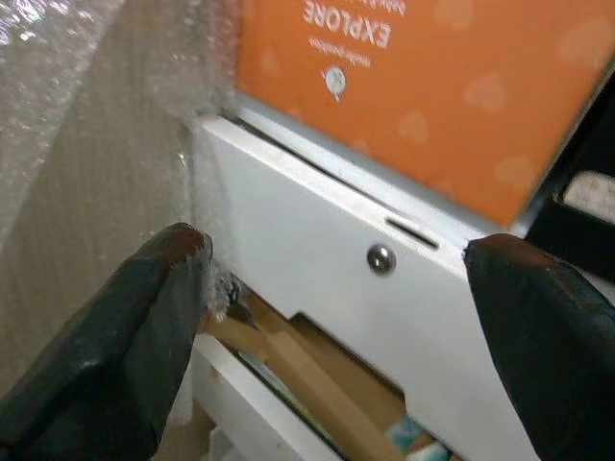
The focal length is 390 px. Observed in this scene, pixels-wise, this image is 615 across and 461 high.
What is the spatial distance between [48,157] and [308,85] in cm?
16.7

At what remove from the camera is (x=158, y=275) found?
70 millimetres

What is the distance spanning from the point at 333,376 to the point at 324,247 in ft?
0.628

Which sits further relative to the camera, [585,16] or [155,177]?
[155,177]

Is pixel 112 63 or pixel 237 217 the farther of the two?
pixel 237 217

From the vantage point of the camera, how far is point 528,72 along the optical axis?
0.186 meters

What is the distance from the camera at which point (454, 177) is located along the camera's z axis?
0.232 meters

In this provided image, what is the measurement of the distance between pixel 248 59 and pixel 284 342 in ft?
0.958

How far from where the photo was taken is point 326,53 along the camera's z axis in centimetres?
25.1

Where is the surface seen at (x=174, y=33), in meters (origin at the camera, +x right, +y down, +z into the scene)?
(-0.085, -0.126, 0.252)

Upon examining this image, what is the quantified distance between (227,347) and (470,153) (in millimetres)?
368

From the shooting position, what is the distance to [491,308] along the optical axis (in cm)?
8.8

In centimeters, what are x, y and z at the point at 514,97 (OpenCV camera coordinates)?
(10.3, -6.5, 19.4)

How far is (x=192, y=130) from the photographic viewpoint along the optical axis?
12.57 inches

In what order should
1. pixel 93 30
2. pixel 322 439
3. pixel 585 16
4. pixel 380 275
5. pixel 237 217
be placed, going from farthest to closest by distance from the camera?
pixel 322 439, pixel 237 217, pixel 380 275, pixel 93 30, pixel 585 16

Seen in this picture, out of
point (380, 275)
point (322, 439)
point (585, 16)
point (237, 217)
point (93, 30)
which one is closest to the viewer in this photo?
point (585, 16)

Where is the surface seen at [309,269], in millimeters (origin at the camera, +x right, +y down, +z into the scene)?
(3, 33, 316)

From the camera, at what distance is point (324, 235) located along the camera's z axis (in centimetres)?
29.0

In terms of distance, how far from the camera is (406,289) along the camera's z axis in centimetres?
26.3

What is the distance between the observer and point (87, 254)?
0.294 metres

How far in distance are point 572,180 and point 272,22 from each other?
0.206m

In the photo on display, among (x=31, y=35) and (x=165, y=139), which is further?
(x=165, y=139)

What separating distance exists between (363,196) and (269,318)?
215 millimetres
